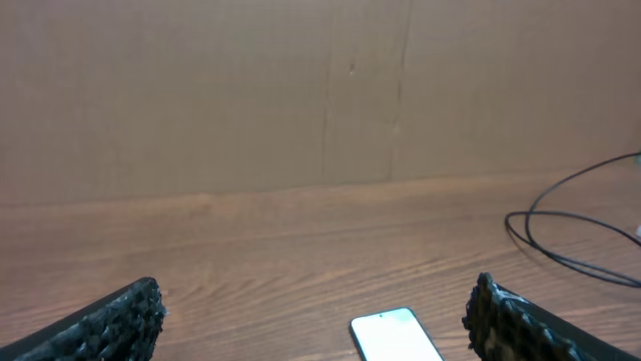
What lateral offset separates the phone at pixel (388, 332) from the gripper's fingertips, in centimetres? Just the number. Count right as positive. +7.1
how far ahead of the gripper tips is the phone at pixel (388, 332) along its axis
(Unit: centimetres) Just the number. 16.8
